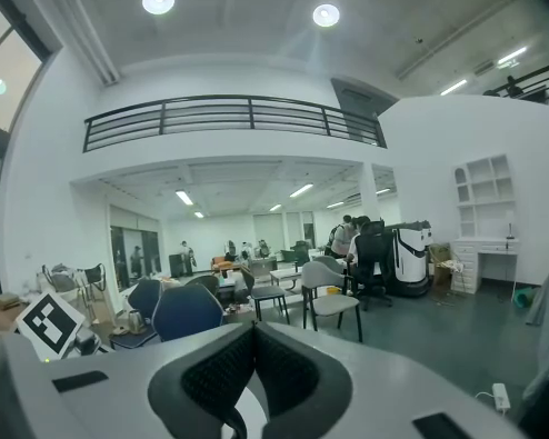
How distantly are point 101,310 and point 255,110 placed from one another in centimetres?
477.9

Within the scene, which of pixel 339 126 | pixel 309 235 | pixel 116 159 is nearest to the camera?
pixel 116 159

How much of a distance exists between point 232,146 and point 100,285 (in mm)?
3107

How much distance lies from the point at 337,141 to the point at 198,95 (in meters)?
3.102

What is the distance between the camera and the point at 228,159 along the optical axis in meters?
2.717

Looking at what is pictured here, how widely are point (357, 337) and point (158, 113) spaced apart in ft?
15.598

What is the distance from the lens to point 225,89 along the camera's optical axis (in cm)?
322.2

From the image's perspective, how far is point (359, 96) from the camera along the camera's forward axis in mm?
5897

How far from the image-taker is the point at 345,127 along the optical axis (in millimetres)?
3985

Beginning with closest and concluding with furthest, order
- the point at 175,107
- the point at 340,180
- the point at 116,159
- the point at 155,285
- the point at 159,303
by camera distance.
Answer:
the point at 159,303 < the point at 155,285 < the point at 116,159 < the point at 175,107 < the point at 340,180

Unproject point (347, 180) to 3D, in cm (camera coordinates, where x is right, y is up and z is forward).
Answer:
(232.0, 125.6, 524.7)

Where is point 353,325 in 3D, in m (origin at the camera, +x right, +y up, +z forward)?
(1.037, -1.287, 1.803)

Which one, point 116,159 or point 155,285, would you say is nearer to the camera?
point 155,285

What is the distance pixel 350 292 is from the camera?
2.808 metres

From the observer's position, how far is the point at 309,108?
11.980 ft

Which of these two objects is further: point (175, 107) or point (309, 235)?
point (309, 235)

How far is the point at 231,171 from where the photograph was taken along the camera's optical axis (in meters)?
3.912

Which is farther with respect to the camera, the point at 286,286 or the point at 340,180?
the point at 340,180

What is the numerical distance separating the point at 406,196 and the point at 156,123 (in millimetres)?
5498

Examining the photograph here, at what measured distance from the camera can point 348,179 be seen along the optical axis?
5134 millimetres

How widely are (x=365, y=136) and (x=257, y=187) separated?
3.370m

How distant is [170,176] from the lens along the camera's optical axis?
11.360 ft

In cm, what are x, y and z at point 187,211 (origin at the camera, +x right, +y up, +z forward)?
(-353.6, 37.7, 631.7)
